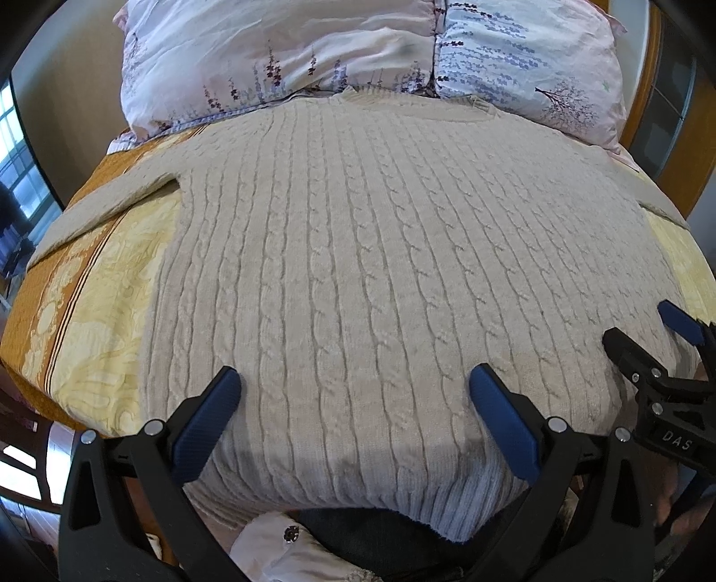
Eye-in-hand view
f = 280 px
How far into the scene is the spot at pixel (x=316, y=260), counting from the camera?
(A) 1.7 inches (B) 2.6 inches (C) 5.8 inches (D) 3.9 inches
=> C
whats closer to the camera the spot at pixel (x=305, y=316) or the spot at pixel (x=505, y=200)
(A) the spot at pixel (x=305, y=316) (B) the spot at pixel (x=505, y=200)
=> A
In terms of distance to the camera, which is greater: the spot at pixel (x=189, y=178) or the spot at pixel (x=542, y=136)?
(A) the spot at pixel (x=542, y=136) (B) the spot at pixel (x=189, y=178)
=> A
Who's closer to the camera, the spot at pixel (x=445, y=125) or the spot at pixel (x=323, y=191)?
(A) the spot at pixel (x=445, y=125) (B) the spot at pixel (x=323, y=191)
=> B
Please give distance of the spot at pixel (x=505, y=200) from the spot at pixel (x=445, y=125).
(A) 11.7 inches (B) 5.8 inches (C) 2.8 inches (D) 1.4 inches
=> B
